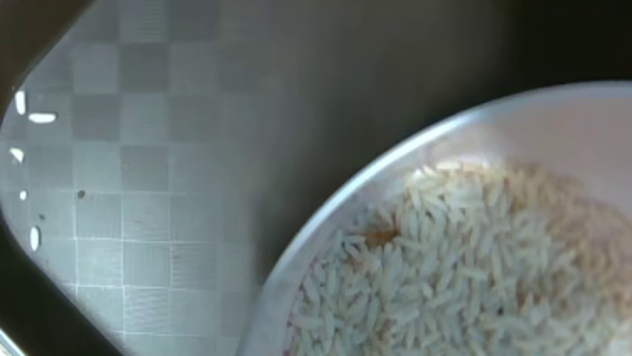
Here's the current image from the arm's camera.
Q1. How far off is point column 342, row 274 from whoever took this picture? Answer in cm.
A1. around 12.6 cm

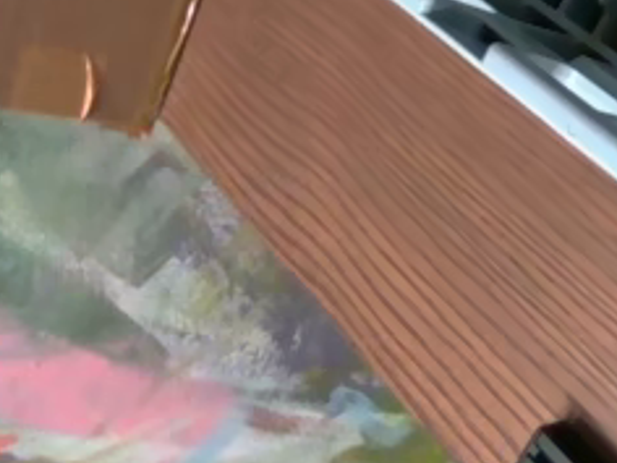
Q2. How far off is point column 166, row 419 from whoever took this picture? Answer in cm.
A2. around 81.1 cm

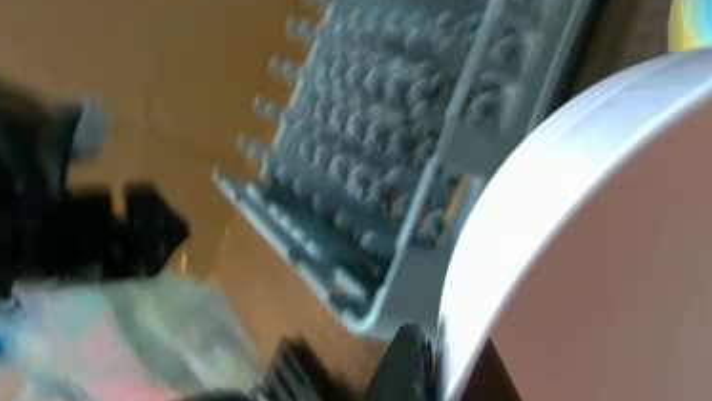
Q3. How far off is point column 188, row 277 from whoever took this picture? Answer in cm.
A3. around 105.5 cm

